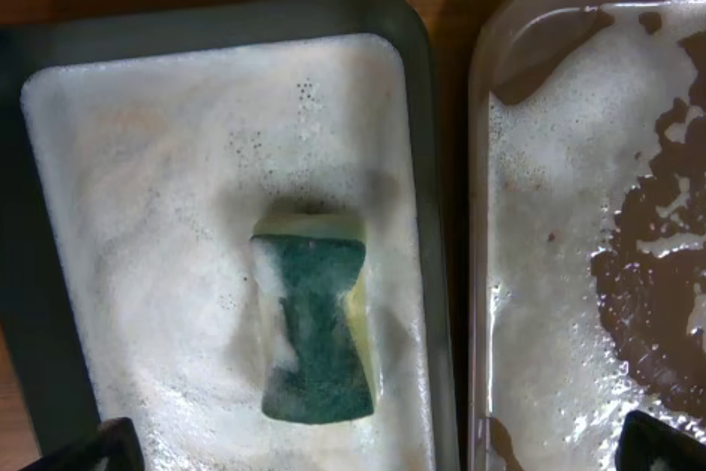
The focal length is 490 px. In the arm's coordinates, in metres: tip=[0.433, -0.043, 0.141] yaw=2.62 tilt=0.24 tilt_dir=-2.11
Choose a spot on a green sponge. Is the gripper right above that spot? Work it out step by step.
Green sponge: pixel (307, 245)
Going straight down, the gripper lands at: (379, 275)
Error right in the image ≈ -0.031 m
Error up in the image ≈ 0.019 m
Image right, in the arm's axes = (cos(yaw), sin(yaw)) = (cos(2.62), sin(2.62)) = (-0.867, 0.498)
Image up, in the arm's axes = (-sin(yaw), cos(yaw)) = (-0.498, -0.867)
Move = error right × image right + error up × image up = -0.031 × (-0.867, 0.498) + 0.019 × (-0.498, -0.867) = (0.017, -0.032) m
New position = tip + move = (0.433, -0.043) + (0.017, -0.032) = (0.450, -0.075) m
Distance to move = √(0.017² + (-0.032)²) = 0.036 m
Lined up (within 0.02 m)? 0.036 ≥ 0.02, so no
